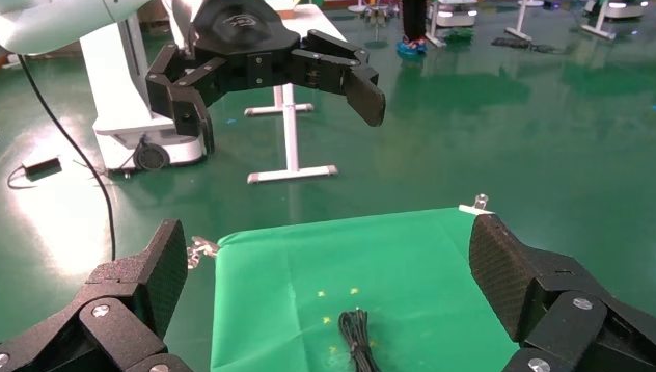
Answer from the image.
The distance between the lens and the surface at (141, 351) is 8.5 cm.
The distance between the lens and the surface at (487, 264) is 14.1 cm.
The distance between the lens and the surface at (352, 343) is 74.8 cm.
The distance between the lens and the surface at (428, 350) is 74.5 cm.
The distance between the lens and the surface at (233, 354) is 73.2 cm.
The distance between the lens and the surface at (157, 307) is 11.5 cm.
